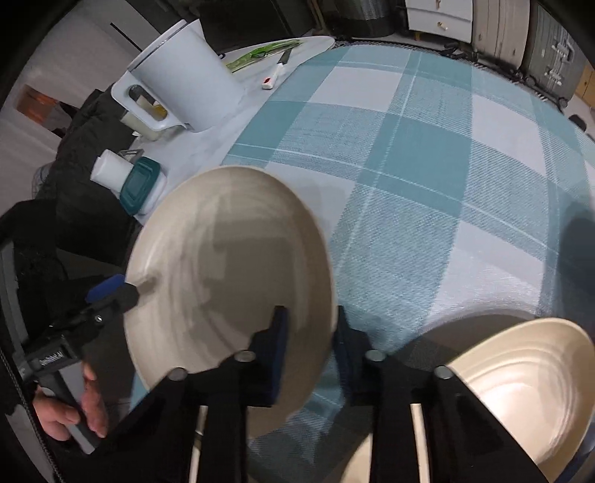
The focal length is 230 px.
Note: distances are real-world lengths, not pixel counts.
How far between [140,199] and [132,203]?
32 millimetres

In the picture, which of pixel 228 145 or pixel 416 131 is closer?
pixel 416 131

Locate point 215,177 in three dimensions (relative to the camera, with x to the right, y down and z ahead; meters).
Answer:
(-0.070, -0.061, 0.157)

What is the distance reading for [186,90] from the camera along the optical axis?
0.887 ft

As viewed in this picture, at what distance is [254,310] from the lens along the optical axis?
0.145 metres

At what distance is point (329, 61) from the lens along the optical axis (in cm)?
19.3

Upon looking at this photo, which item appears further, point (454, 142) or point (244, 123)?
point (244, 123)

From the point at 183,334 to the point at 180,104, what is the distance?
1.268 ft

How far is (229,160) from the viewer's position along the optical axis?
19.2 centimetres

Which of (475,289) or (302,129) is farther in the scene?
(302,129)

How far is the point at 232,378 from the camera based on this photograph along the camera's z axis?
0.068 m

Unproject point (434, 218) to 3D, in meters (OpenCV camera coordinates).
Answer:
(0.080, -0.024, 0.126)

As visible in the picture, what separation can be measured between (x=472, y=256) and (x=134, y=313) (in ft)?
0.883

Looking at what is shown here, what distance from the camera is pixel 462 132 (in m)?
0.130

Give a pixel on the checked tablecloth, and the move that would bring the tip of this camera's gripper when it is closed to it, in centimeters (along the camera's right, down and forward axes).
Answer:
(428, 178), offset (8.0, -8.9, 0.3)

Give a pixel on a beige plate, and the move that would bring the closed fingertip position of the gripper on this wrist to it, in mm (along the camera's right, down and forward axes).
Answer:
(231, 282), offset (-55, -18, 25)

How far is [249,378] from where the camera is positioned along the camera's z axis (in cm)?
7.4

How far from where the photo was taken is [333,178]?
0.153 m

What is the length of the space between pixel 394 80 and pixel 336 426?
0.948 ft
